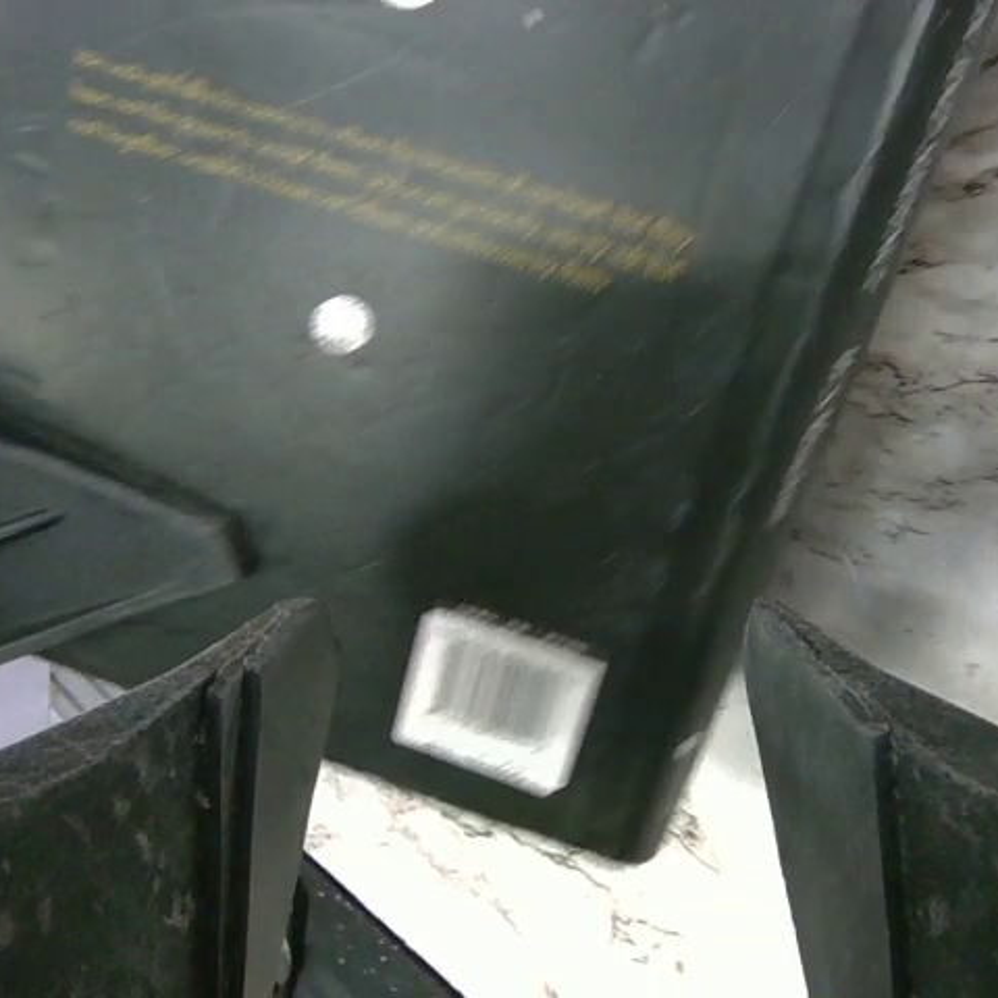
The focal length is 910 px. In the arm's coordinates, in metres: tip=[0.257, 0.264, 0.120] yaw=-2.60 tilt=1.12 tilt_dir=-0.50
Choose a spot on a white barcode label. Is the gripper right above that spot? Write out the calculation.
White barcode label: pixel (500, 687)
Going straight down, the gripper lands at: (623, 610)
Error right in the image ~ -0.024 m
Error up in the image ~ -0.017 m
Image right, in the arm's axes = (cos(yaw), sin(yaw)) = (cos(-2.60), sin(-2.60)) = (-0.857, -0.516)
Image up, in the arm's axes = (-sin(yaw), cos(yaw)) = (0.516, -0.857)
Move = error right * image right + error up * image up = -0.024 * (-0.857, -0.516) + (-0.017) * (0.516, -0.857) = (0.012, 0.027) m
New position = tip + move = (0.257, 0.264) + (0.012, 0.027) = (0.269, 0.291) m
Length of the move = sqrt(0.012**2 + 0.027**2) = 0.030 m
Lined up (within 0.02 m)? 0.030 >= 0.02, so no
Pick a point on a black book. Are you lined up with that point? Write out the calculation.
Black book: pixel (431, 265)
Going straight down, the gripper lands at: (623, 610)
Error right in the image ~ -0.012 m
Error up in the image ~ 0.058 m
Image right, in the arm's axes = (cos(yaw), sin(yaw)) = (cos(-2.60), sin(-2.60)) = (-0.857, -0.516)
Image up, in the arm's axes = (-sin(yaw), cos(yaw)) = (0.516, -0.857)
Move = error right * image right + error up * image up = -0.012 * (-0.857, -0.516) + 0.058 * (0.516, -0.857) = (0.040, -0.044) m
New position = tip + move = (0.257, 0.264) + (0.040, -0.044) = (0.297, 0.220) m
Length of the move = sqrt(0.040**2 + (-0.044)**2) = 0.059 m
Lined up (within 0.02 m)? 0.059 >= 0.02, so no
